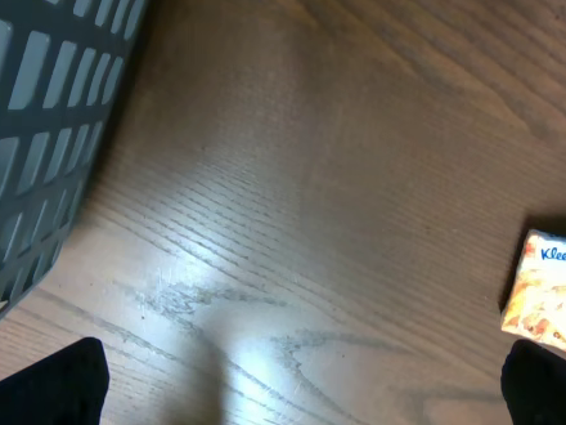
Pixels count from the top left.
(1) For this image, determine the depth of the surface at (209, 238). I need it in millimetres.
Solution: 301 millimetres
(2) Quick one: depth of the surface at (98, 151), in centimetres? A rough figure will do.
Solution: 29 centimetres
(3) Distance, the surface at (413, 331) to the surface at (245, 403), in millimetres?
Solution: 144 millimetres
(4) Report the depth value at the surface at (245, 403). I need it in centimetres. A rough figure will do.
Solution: 33 centimetres
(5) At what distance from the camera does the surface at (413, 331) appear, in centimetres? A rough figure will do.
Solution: 32 centimetres
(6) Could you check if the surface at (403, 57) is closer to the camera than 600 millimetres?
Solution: yes
